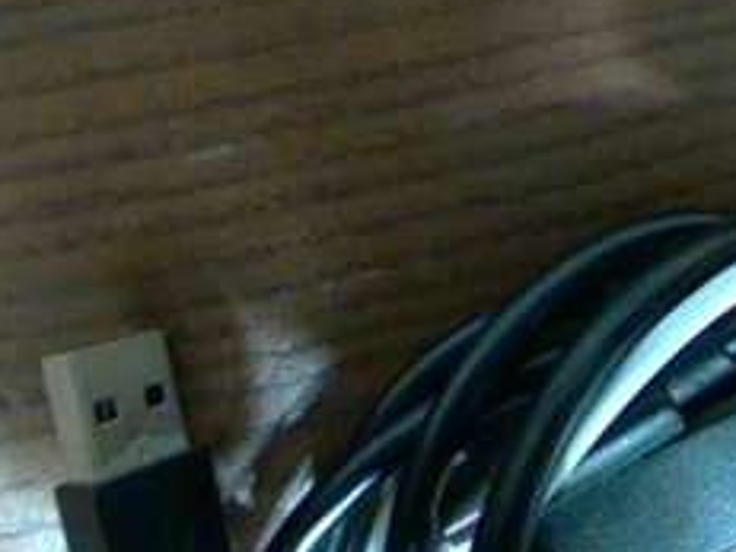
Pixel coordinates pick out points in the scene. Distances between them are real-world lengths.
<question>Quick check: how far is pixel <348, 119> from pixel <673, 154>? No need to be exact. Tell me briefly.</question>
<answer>Roughly 3 cm.</answer>
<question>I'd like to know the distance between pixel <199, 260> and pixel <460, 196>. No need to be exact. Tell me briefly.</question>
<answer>About 3 cm apart.</answer>
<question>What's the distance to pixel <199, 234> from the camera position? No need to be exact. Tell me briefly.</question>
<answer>That's 10 cm.</answer>
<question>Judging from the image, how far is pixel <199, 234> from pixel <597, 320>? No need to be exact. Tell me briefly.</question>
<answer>Around 4 cm.</answer>
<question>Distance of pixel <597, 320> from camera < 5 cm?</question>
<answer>no</answer>
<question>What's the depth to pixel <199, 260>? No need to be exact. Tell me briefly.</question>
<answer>Close to 10 cm.</answer>
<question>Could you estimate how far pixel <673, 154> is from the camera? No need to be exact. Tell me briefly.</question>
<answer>11 cm or so.</answer>
